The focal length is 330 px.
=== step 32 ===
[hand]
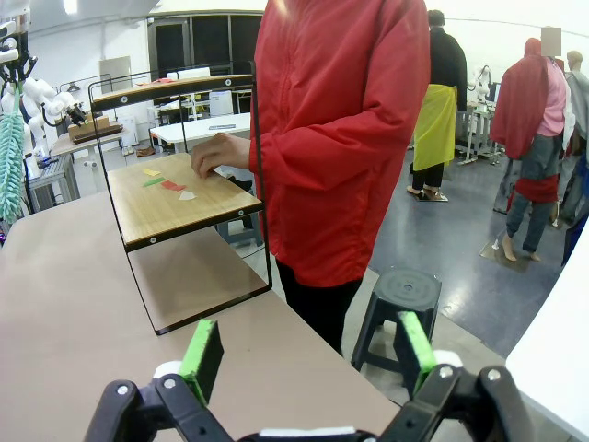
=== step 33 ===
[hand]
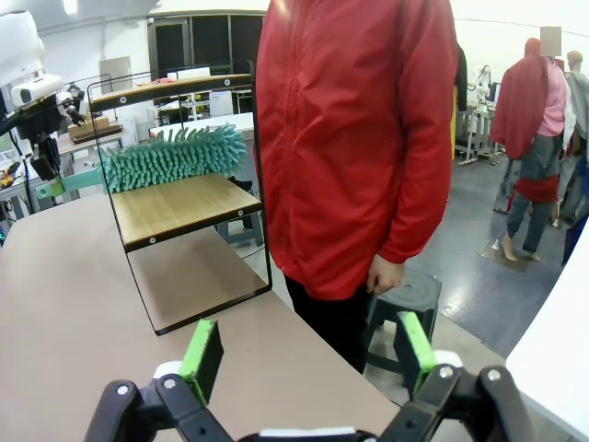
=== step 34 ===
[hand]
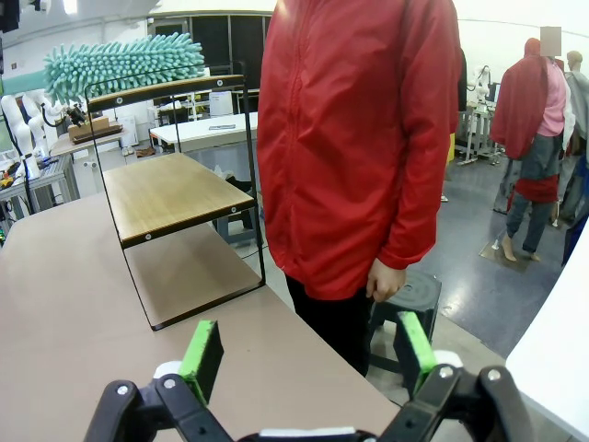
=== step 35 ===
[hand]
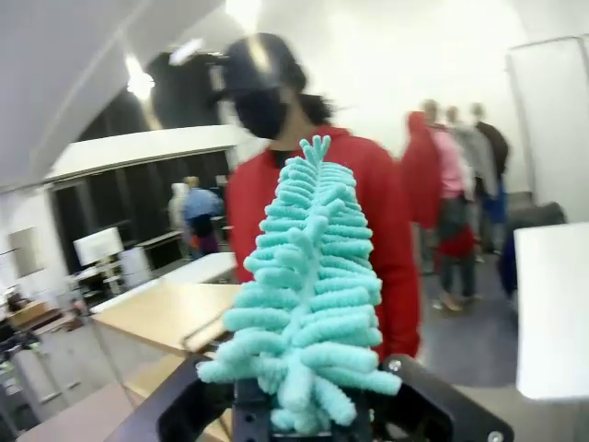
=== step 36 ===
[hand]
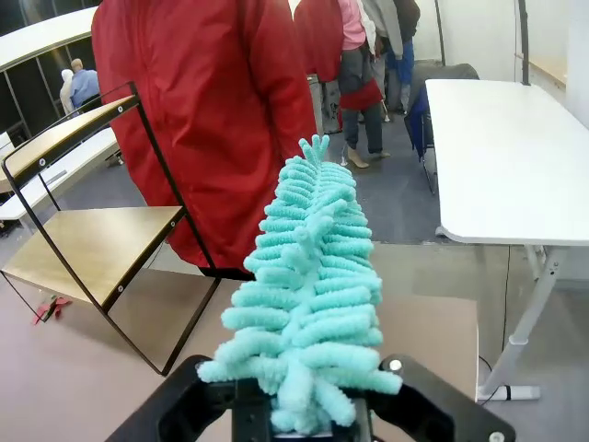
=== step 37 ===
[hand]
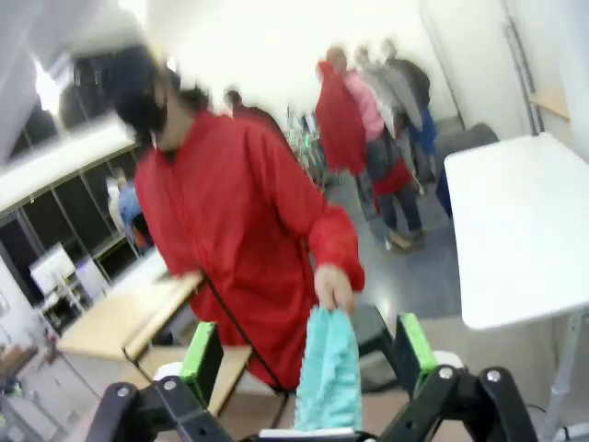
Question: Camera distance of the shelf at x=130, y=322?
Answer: Somewhere near 50.9 centimeters.

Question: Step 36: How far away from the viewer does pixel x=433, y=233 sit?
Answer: The depth is 179.1 centimeters.

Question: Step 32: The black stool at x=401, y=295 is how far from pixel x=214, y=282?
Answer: Around 84.6 centimeters, point to point.

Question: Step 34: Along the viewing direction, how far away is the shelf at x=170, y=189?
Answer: Maybe 54.8 centimeters.

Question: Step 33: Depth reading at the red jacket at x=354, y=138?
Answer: The red jacket at x=354, y=138 sits about 50.8 centimeters away.

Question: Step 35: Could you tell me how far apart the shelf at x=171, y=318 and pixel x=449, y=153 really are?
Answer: Just about 224.3 centimeters.

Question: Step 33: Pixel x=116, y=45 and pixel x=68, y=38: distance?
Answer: Best guess: 97.6 centimeters.

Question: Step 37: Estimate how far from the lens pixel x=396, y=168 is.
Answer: Somewhere near 243.3 centimeters.

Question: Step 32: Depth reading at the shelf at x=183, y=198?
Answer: Depth: 50.9 centimeters.

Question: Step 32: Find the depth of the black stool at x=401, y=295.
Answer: Approximately 120.7 centimeters.

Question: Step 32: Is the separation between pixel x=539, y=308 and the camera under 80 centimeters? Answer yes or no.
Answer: No.

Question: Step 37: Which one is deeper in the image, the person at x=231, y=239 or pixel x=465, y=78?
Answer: The farther one is pixel x=465, y=78.

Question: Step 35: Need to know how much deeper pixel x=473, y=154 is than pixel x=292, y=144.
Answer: Close to 221.8 centimeters.

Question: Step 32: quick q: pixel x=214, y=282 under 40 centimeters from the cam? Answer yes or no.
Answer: No.

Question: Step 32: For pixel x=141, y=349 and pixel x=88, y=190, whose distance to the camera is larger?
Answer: Pixel x=88, y=190, it's more distant.

